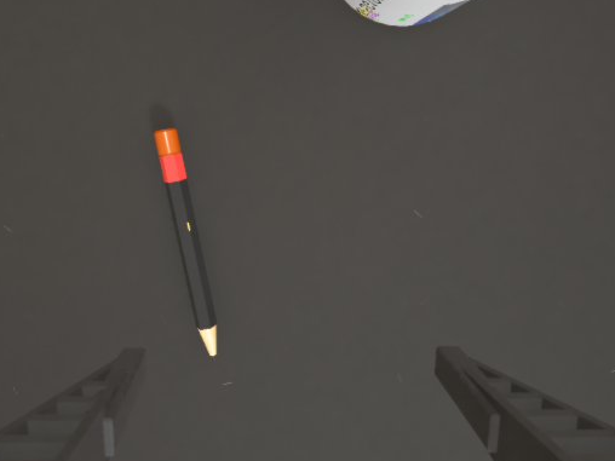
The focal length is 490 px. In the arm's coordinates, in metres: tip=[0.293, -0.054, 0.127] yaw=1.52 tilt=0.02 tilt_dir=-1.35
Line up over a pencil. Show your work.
Pencil: at (187, 235)
Going straight down, the gripper lands at: (281, 257)
Offset right in the image ≈ -0.046 m
Offset up in the image ≈ 0.014 m
Image right, in the arm's axes = (cos(yaw), sin(yaw)) = (cos(1.52), sin(1.52)) = (0.051, 0.999)
Image up, in the arm's axes = (-sin(yaw), cos(yaw)) = (-0.999, 0.051)
Move = offset right × image right + offset up × image up = -0.046 × (0.051, 0.999) + 0.014 × (-0.999, 0.051) = (-0.016, -0.045) m
Goal = tip + move = (0.293, -0.054) + (-0.016, -0.045) = (0.277, -0.099) m
Distance to move = √((-0.016)² + (-0.045)²) = 0.048 m
Lined up before the move (within 0.02 m)? 0.048 ≥ 0.02, so no
